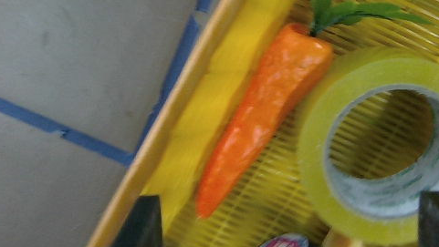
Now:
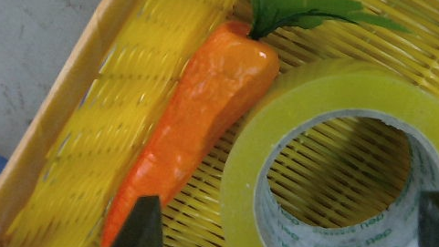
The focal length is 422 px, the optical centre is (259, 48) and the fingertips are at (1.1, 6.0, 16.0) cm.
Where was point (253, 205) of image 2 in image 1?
[323, 160]
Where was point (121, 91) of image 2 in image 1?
[217, 84]
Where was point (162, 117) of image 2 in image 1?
[244, 100]
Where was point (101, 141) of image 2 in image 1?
[201, 123]
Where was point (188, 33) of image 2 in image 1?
[260, 35]
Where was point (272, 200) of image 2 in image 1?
[329, 160]
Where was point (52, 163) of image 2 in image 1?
[172, 141]
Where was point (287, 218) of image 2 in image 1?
[340, 173]
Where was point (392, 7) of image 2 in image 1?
[414, 4]
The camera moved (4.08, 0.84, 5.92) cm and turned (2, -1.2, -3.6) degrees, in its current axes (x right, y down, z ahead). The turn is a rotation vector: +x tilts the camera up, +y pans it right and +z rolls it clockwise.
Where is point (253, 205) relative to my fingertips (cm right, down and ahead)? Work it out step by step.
Match in image 1: (323, 160)
Lens distortion: small
Without the rotation = (323, 160) rotated by (-2, 1.2, 3.6) degrees = (325, 180)
Shift in x = 325 - 253 = 72 px
Pixels from centre = 325 - 259 = 66 px
Depth = (focal length * move right - pixels from centre * move ahead) / shift = (422 * 4.08 - 66 * 5.92) / 72 = (1721.76 - 390.72) / 72 = 1331.04 / 72 = 18.5 cm
Right of the camera = (x - centre x) * depth / focal length = (253 - 259) * 18.5 / 422 = -0.3 cm
Down from the camera = (y - centre y) * depth / focal length = (205 - 48) * 18.5 / 422 = 6.9 cm
Offset = (right, down, depth) - fingertips = (-0.3, 6.9, 18.5) - (1.1, 6.0, 16.0) = (-1.4, 0.9, 2.5) cm
If I closed now, would that point be between the fingertips? no
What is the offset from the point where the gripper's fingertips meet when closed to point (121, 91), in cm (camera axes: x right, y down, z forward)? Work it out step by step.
Match in image 1: (217, 84)
Lens distortion: small
Without the rotation = (217, 84) rotated by (-2, 1.2, 3.6) degrees = (223, 96)
Shift in x = 223 - 121 = 102 px
Pixels from centre = 223 - 259 = -36 px
Depth = (focal length * move right - pixels from centre * move ahead) / shift = (422 * 4.08 - (-36) * 5.92) / 102 = (1721.76 - (-213.12)) / 102 = 1934.88 / 102 = 19.0 cm
Right of the camera = (x - centre x) * depth / focal length = (121 - 259) * 19.0 / 422 = -6.2 cm
Down from the camera = (y - centre y) * depth / focal length = (91 - 48) * 19.0 / 422 = 1.9 cm
Offset = (right, down, depth) - fingertips = (-6.2, 1.9, 19.0) - (1.1, 6.0, 16.0) = (-7.3, -4.1, 3.0) cm
If I closed now, would that point be between the fingertips? no
